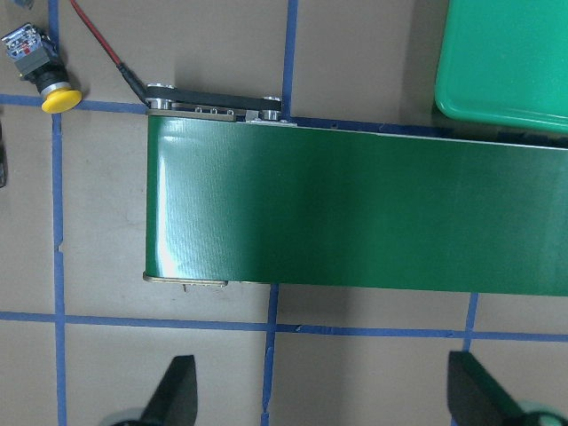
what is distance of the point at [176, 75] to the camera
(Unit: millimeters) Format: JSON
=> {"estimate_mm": 428}
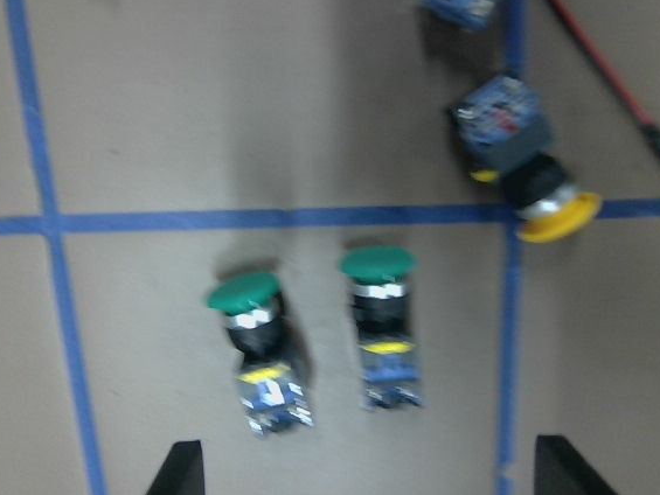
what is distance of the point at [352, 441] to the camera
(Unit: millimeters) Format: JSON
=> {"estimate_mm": 316}
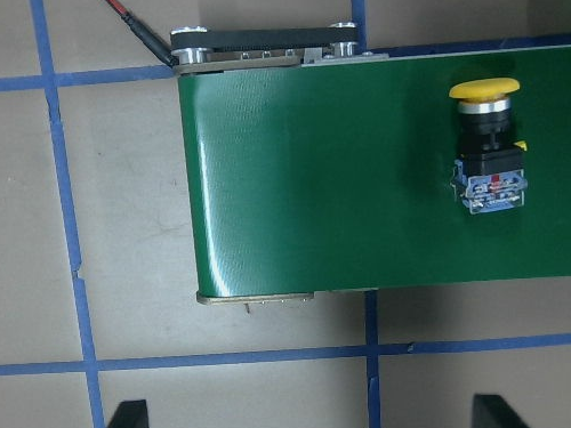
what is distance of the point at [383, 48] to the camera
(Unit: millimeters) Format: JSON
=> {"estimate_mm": 400}
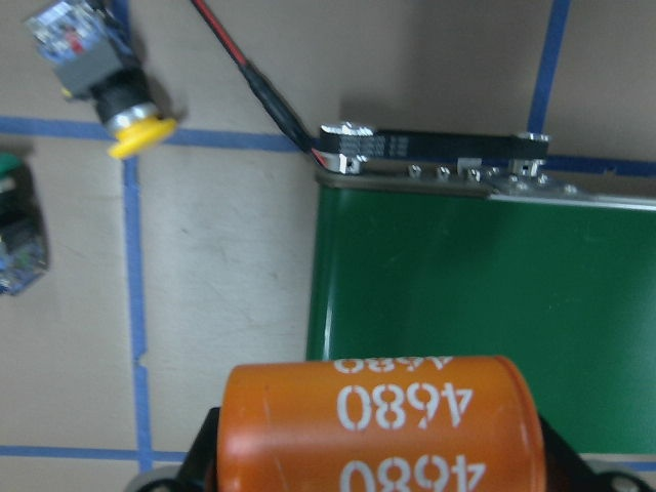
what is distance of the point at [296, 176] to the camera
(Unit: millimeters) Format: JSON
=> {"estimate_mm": 287}
